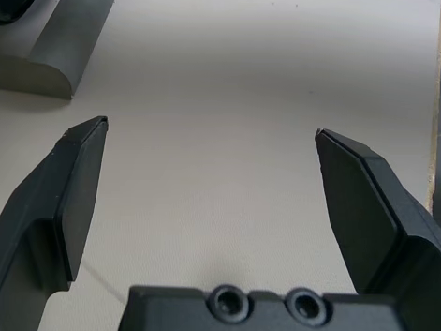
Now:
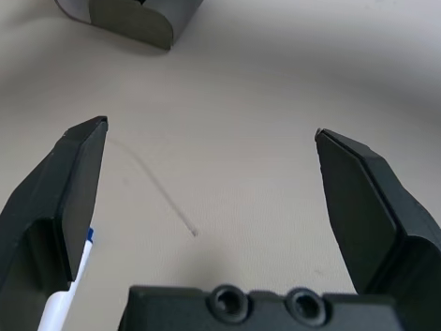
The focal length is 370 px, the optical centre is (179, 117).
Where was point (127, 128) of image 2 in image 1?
hidden
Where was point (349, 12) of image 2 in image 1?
[255, 15]
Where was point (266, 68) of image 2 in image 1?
[180, 99]
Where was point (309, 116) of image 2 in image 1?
[233, 145]
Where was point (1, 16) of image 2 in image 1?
out of view
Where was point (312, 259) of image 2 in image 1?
hidden
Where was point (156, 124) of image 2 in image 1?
hidden
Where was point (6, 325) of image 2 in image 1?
on the gripper
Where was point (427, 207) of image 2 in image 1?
hidden
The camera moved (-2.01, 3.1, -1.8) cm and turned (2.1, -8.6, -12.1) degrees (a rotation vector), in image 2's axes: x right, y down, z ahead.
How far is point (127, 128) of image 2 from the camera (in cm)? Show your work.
Same point in image 1: hidden, so can't triangulate
Depth ≈ 19.4 cm
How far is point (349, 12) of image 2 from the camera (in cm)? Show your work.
Same point in image 1: (255, 15)
Lens distortion: small
Without the rotation = (255, 15) rotated by (-2.1, 8.6, 12.1) degrees = (333, 50)
Disparity in y = 50 - 12 = 38 px
Pixels from centre = 50 - 117 = -67 px
Depth = (focal length × move down - pixels from centre × move ahead) / disparity = (370 × 3.1 - (-67) × (-1.8)) / 38 = (1147 - 120.6) / 38 = 1026.4 / 38 = 27.0 cm
